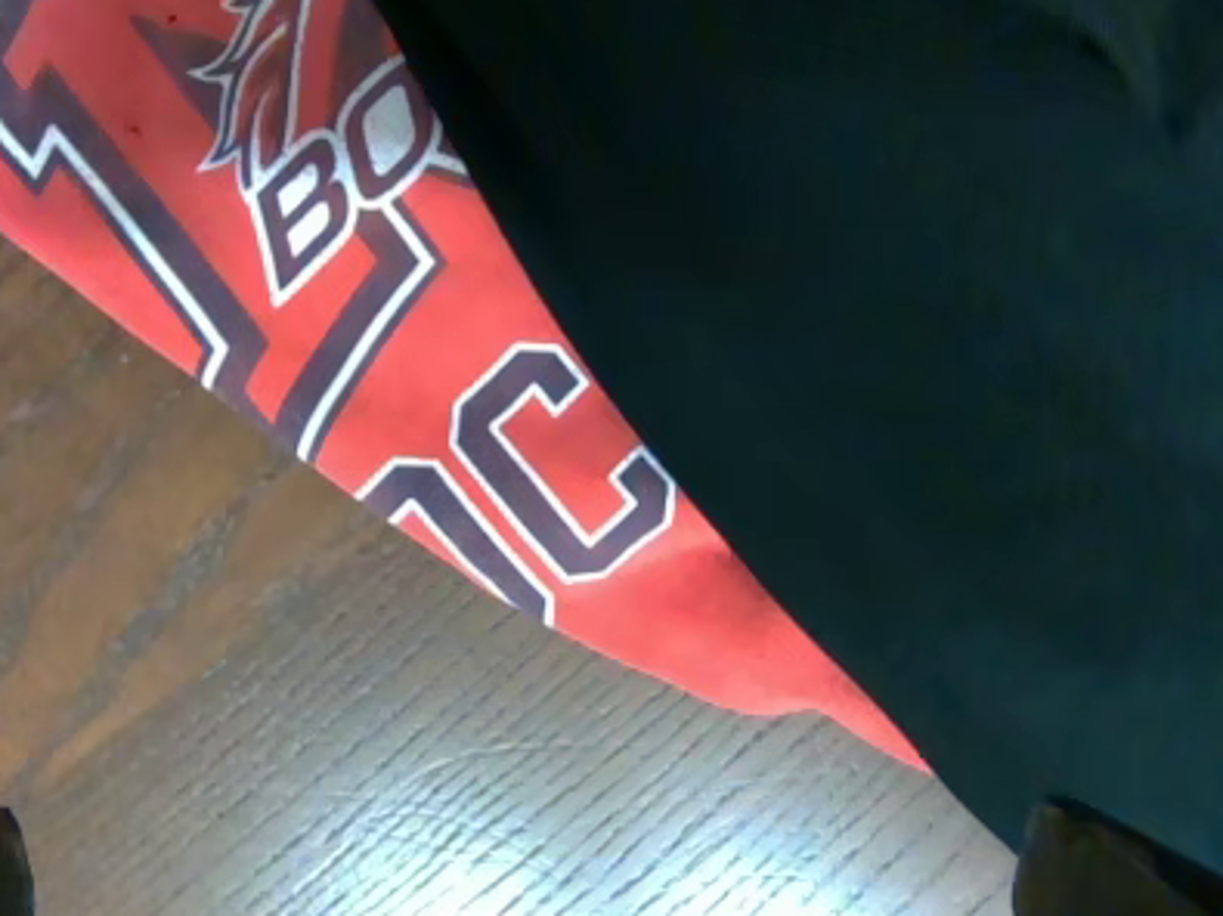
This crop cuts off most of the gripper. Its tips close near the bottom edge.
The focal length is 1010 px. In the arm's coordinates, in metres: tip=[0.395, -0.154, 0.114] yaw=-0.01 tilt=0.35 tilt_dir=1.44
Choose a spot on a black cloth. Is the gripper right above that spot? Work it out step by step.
Black cloth: at (1014, 246)
Going straight down, the gripper lands at: (491, 633)
Offset right in the picture ≈ 0.104 m
Offset up in the picture ≈ 0.081 m
Picture right, in the arm's axes = (cos(yaw), sin(yaw)) = (cos(-0.01), sin(-0.01)) = (1.000, -0.010)
Picture up, in the arm's axes = (-sin(yaw), cos(yaw)) = (0.010, 1.000)
Move = offset right × picture right + offset up × picture up = 0.104 × (1.000, -0.010) + 0.081 × (0.010, 1.000) = (0.105, 0.080) m
Target = tip + move = (0.395, -0.154) + (0.105, 0.080) = (0.500, -0.074) m
Length of the move = √(0.105² + 0.080²) = 0.132 m
Lined up (within 0.02 m)? 0.132 ≥ 0.02, so no
